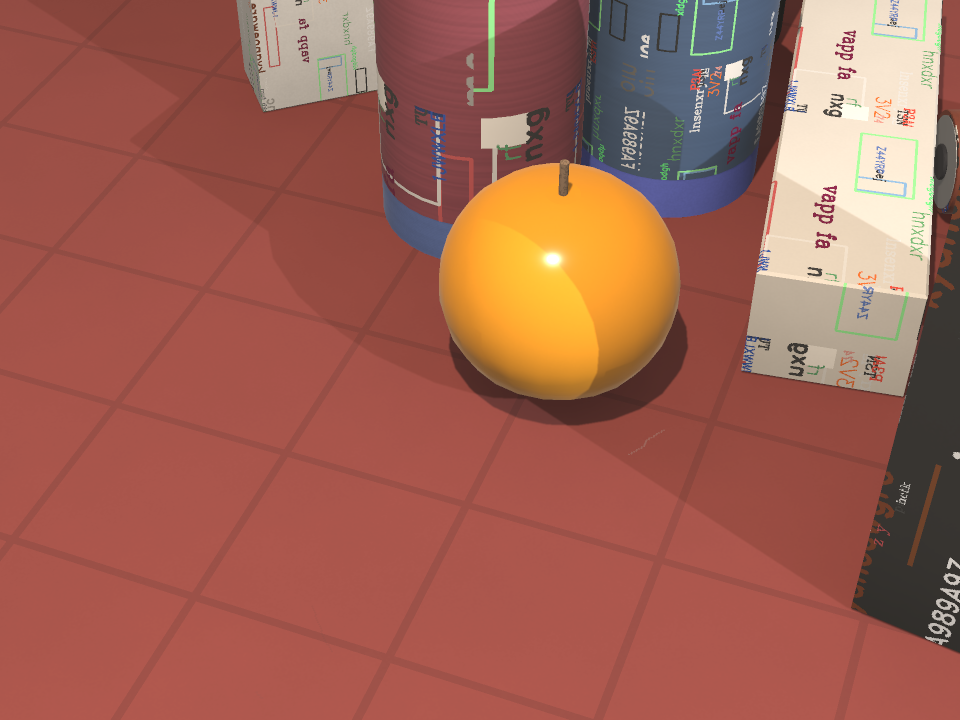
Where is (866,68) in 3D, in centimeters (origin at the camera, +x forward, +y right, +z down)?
(51.1, 12.3, -9.3)

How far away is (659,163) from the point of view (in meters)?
0.503

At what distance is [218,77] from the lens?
57.6 cm

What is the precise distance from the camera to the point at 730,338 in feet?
1.560

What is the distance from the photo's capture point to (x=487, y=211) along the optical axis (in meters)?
0.428

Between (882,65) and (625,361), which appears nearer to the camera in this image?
(625,361)

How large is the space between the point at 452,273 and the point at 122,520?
109 millimetres

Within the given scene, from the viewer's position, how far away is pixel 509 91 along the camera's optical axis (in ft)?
1.500

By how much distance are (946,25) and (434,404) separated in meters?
0.275

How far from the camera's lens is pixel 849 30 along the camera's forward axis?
20.78 inches

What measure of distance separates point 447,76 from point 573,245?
7.2 cm

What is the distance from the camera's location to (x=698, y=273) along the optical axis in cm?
49.7

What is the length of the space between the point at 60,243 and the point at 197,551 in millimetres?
139

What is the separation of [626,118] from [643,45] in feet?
0.090

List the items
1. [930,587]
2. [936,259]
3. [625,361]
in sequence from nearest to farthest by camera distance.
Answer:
[930,587], [625,361], [936,259]

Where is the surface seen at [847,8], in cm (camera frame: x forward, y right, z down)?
(53.8, 12.3, -11.8)

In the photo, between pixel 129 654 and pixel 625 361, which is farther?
pixel 625 361

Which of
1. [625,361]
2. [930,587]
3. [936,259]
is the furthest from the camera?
[936,259]

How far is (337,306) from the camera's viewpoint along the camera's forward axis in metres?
0.486

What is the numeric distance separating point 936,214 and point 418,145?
172 millimetres

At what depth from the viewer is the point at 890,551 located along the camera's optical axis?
38.3 cm

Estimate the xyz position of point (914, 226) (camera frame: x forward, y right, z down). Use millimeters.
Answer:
(453, 122, -38)
